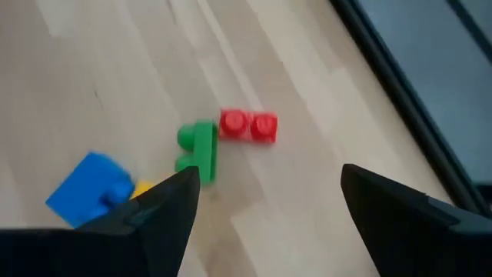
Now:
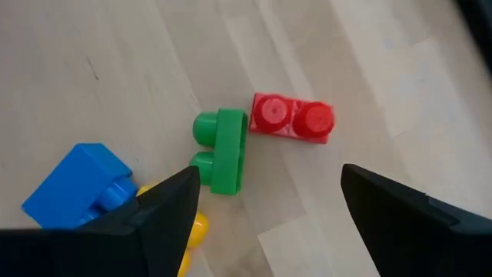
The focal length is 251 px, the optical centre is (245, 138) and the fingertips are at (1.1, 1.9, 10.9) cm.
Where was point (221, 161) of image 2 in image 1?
[198, 160]
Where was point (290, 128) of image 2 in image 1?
[248, 132]
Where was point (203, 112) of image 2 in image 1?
[184, 125]
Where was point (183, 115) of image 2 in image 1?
[168, 129]
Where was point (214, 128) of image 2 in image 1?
[192, 136]
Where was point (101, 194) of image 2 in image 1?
[107, 190]
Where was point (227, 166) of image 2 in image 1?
[203, 164]
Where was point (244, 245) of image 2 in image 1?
[220, 227]
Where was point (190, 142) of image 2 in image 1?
[174, 148]
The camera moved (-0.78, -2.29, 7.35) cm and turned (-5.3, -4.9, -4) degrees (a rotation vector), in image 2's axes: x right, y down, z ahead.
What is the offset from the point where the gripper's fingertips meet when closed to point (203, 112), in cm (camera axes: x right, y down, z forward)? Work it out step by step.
Same point in image 1: (184, 125)
Lens distortion: small
Corrected for the turn = (184, 125) rotated by (5.3, 4.9, 4) degrees = (208, 98)
Disparity in y = 98 - 112 = -14 px
Pixels from centre = 98 - 138 = -40 px
Depth = (focal length * move down - pixels from centre * move ahead) / disparity = (251 * (-2.29) - (-40) * 7.35) / (-14) = (-574.79 - (-294)) / (-14) = -280.79 / (-14) = 20.1 cm
Right of the camera = (x - centre x) * depth / focal length = (203 - 245) * 20.1 / 251 = -3.4 cm
Down from the camera = (y - centre y) * depth / focal length = (112 - 138) * 20.1 / 251 = -2.1 cm
From the fingertips = (right, down, depth) - fingertips = (-3.4, -2.1, 20.1) - (1.1, 1.9, 10.9) = (-4.5, -4.0, 9.2) cm
Between the fingers? no
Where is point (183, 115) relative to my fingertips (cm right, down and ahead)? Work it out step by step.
Same point in image 1: (168, 129)
Lens distortion: small, but there's too little parallax to triangulate reliably
Depth by eye: about 21.9 cm
Right of the camera = (x - centre x) * depth / focal length = (183 - 245) * 21.9 / 251 = -5.4 cm
Down from the camera = (y - centre y) * depth / focal length = (115 - 138) * 21.9 / 251 = -2.0 cm
From the fingertips = (right, down, depth) - fingertips = (-5.4, -2.0, 21.9) - (1.1, 1.9, 10.9) = (-6.5, -3.9, 11.0) cm
Between the fingers? no
